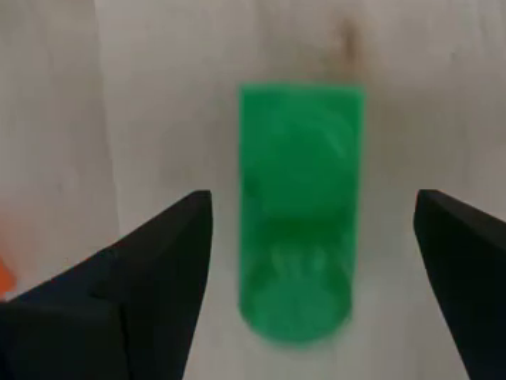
[request] How wide is the green block where the fingers would close on it?
[reply] 28 millimetres.
[request] How much length does the green block have?
[A] 60 millimetres
[B] 28 millimetres
[reply] [A]
[request] the depth at the green block?
[A] 103 millimetres
[B] 66 millimetres
[reply] [A]
